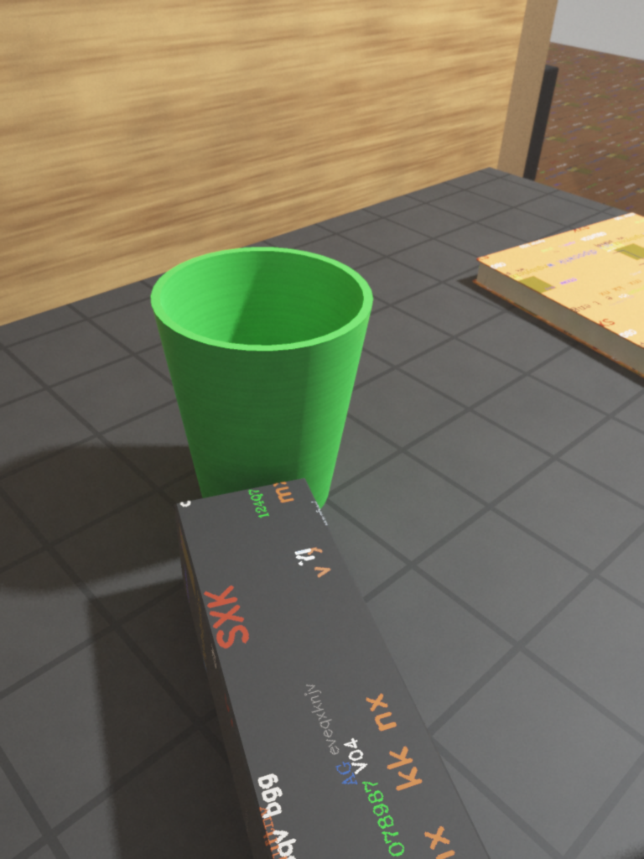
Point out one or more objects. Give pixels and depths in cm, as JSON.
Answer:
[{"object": "cup", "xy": [262, 388], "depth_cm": 23.7}]

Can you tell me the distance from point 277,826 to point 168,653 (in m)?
0.09

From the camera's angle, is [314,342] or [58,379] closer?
[314,342]

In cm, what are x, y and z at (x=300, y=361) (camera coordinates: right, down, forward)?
(-0.7, -2.1, 23.2)

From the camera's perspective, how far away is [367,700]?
189mm

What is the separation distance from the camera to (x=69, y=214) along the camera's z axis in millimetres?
403

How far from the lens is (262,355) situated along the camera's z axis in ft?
0.75

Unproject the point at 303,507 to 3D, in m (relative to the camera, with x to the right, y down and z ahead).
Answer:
(-0.006, 0.026, 0.245)

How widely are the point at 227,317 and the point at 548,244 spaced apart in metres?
0.28

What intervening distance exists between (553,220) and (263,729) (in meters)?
0.48

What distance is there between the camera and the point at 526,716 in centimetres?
23.0

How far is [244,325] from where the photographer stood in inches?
11.70

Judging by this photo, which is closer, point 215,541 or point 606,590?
point 215,541

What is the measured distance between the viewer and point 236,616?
20.9 centimetres

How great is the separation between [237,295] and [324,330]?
0.04m

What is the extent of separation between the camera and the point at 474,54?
570 millimetres

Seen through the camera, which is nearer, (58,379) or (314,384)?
(314,384)

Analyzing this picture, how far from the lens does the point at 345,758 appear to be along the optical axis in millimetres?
177
